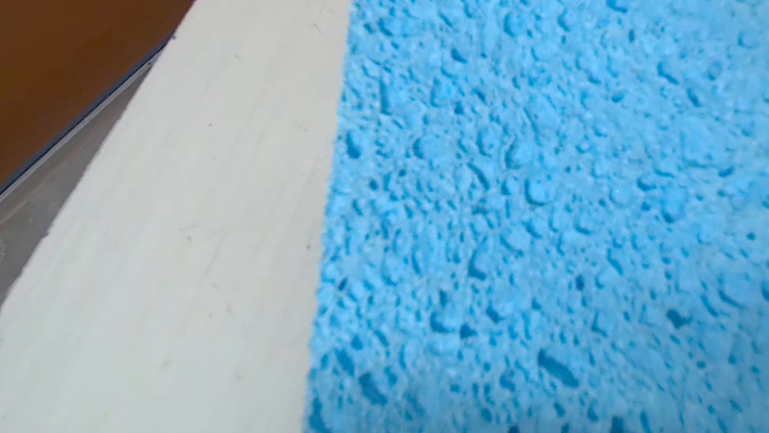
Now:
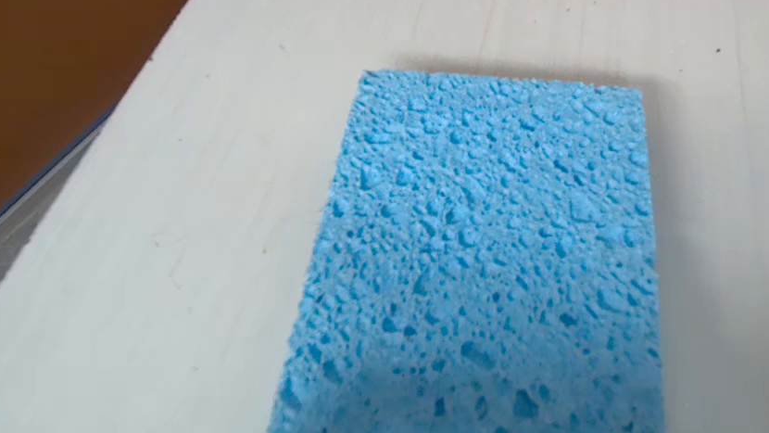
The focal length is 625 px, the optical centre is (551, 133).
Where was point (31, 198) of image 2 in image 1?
[22, 187]
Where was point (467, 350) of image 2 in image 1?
[544, 359]
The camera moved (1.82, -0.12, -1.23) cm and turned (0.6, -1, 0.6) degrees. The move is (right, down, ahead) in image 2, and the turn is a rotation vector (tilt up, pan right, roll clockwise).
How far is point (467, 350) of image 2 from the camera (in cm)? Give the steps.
Match in image 1: (544, 359)
Lens distortion: small, but non-square pixels can throw off triangulation
Depth by eye: about 11.8 cm
